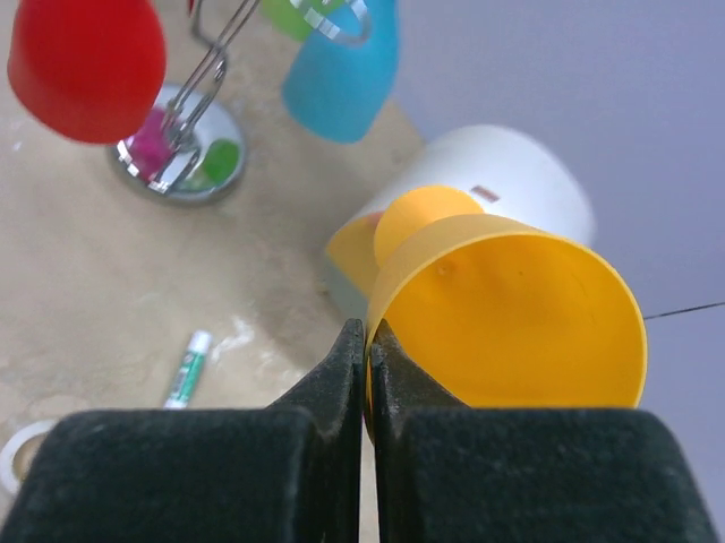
[request] How far back from the lens is pixel (x=2, y=405)? No need to be exact. Don't use digits.
[reply] thirty-seven centimetres
[request] Which of the two, pixel (x=91, y=45) or pixel (x=181, y=214), is further from the camera?
[reply] pixel (x=181, y=214)
[request] How far is pixel (x=181, y=214) from pixel (x=245, y=70)? No need to be exact. Don't use digits.
[reply] twenty-three centimetres
[request] Between pixel (x=409, y=155) and pixel (x=672, y=101), which is at greater depth?
[reply] pixel (x=409, y=155)
[request] Pixel (x=427, y=212) and pixel (x=245, y=70): which one is nearer to the camera?
[reply] pixel (x=427, y=212)
